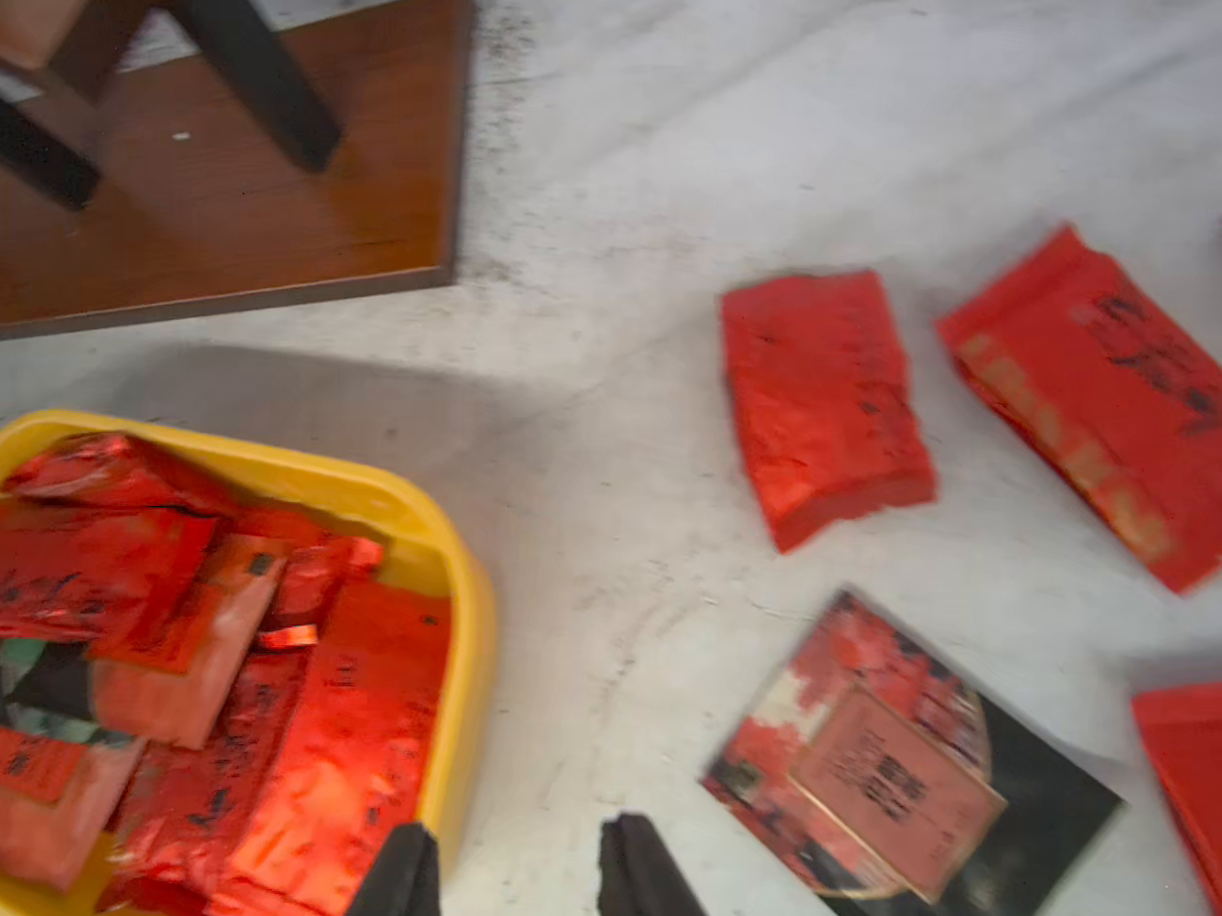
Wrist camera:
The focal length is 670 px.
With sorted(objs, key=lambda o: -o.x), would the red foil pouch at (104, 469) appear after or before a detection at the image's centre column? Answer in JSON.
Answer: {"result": "after"}
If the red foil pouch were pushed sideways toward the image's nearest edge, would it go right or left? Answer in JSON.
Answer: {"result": "left"}
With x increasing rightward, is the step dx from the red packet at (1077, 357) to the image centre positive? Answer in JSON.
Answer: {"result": "no"}
